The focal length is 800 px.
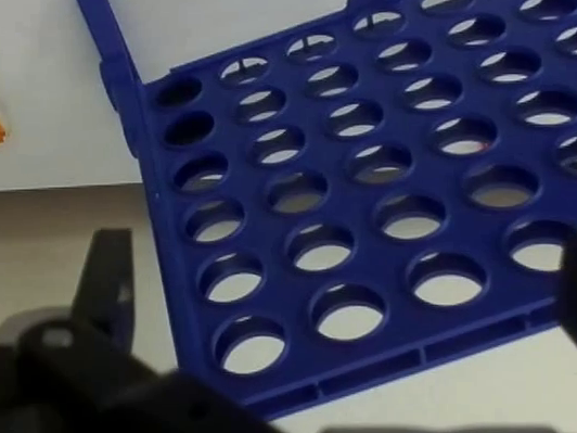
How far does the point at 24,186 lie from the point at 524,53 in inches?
11.71

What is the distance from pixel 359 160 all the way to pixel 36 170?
0.816 ft

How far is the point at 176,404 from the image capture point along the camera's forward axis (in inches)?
3.71

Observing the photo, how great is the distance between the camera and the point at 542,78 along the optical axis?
0.31 m

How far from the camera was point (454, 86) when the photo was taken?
12.51 inches

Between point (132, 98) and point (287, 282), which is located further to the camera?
point (132, 98)

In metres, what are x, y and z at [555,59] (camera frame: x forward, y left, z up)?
(0.316, -0.102, 0.061)

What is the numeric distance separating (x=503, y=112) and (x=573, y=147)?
27 millimetres

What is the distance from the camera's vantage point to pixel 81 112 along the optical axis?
1.477 ft

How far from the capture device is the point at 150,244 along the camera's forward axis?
0.51m

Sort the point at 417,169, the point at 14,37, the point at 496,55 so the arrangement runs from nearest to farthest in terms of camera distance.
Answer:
1. the point at 417,169
2. the point at 496,55
3. the point at 14,37

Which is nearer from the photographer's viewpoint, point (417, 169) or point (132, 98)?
point (417, 169)

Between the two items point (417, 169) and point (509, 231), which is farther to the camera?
point (417, 169)

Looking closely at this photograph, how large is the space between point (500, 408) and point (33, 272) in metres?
0.29

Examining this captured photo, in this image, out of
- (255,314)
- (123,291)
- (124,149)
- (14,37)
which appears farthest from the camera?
(124,149)

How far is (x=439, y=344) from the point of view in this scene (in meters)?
0.24

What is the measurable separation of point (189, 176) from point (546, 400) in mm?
302

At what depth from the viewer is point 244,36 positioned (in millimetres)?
449

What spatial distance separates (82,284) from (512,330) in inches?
5.78

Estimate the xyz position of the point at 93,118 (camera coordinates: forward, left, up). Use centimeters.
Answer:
(45.6, 11.4, 5.7)

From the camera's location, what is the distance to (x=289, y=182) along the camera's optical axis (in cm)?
29.1

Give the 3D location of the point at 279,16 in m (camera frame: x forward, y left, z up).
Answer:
(0.446, 0.006, 0.113)

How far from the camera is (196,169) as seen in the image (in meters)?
0.31
